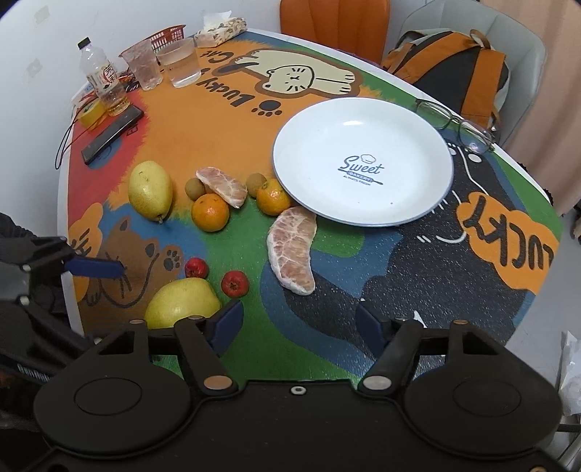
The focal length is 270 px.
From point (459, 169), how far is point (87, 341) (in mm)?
417

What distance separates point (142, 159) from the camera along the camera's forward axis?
38.7cm

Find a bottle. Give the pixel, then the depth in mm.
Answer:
(103, 77), 406 mm

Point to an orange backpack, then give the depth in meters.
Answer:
(454,69), 0.482 meters

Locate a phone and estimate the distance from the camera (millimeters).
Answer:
[111,134], 434 millimeters

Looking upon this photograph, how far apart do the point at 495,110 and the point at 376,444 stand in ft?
2.269

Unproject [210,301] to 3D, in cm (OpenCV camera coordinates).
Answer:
(-7.4, 5.2, 21.5)

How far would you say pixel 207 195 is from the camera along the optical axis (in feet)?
0.914

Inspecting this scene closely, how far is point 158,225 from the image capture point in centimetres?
31.5

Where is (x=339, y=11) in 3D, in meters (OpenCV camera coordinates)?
(0.172, -0.946, 0.821)

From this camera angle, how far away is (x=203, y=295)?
214 millimetres

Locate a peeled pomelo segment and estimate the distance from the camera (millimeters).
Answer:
(292, 248), 258 millimeters

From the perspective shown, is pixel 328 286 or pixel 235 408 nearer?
pixel 235 408

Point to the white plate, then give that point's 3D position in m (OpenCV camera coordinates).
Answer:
(363, 152), at (0.082, -0.109, 0.322)

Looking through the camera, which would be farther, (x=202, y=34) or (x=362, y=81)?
(x=202, y=34)

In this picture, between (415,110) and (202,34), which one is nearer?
(415,110)

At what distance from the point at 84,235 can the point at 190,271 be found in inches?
9.61

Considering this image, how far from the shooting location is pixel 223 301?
25.8 cm

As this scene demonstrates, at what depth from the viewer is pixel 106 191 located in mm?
366

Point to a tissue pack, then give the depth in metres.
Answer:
(219, 30), 0.575 metres

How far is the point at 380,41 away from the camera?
80.3 cm

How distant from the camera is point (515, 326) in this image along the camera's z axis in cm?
20.5

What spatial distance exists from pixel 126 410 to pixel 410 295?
9.76 inches
